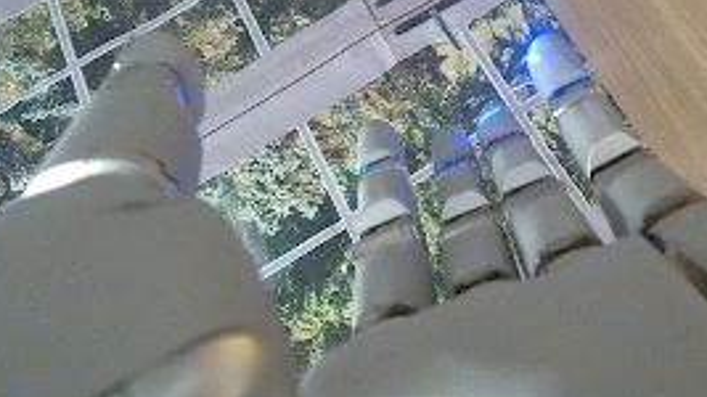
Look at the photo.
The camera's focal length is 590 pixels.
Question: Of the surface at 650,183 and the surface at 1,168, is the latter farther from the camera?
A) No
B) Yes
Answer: B

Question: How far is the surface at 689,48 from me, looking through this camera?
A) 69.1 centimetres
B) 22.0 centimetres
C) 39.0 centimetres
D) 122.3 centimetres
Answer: C

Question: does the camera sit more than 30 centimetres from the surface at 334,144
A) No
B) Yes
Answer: B

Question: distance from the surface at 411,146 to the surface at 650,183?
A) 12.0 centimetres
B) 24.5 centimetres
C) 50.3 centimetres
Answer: C

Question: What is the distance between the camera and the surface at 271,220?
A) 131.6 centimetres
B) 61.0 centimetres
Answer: B

